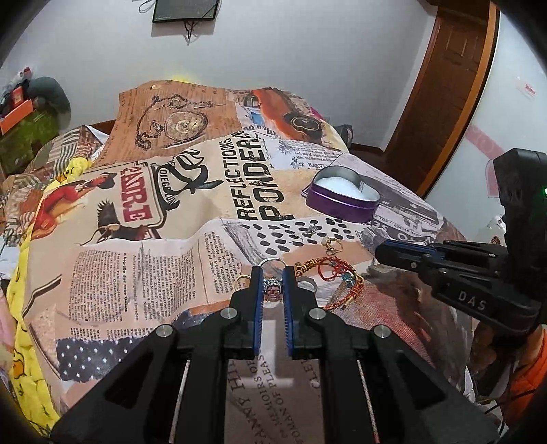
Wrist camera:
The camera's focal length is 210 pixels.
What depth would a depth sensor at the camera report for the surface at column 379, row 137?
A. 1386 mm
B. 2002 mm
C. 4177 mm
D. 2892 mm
B

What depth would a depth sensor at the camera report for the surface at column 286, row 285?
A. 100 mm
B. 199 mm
A

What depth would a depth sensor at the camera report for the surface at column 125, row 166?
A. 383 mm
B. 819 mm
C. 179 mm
A

